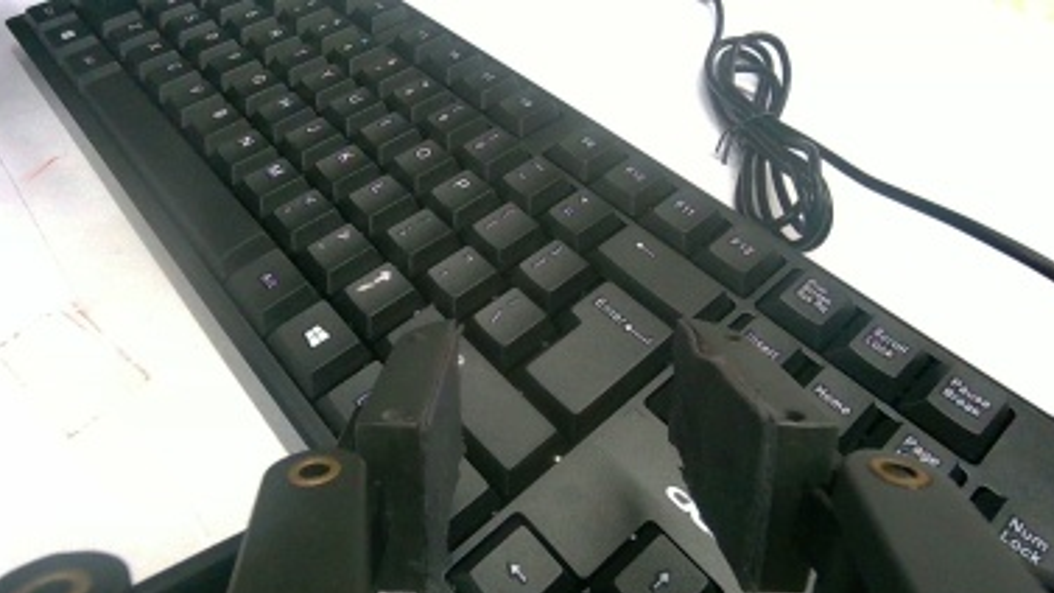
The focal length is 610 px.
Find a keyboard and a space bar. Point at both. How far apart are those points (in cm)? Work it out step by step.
Keyboard: at (381, 191), depth ≈ 17.3 cm
Space bar: at (227, 239), depth ≈ 16.6 cm
Offset in the image plane ≈ 4.3 cm
Depth offset = 17.3 - 16.6 = 0.7 cm
Straight-line distance = √(offset in the image plane² + depth offset²) = √(4.3² + 0.7²) = 4.4 cm
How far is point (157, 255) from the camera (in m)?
0.187
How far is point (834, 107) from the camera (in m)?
0.235
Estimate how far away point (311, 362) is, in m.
0.141
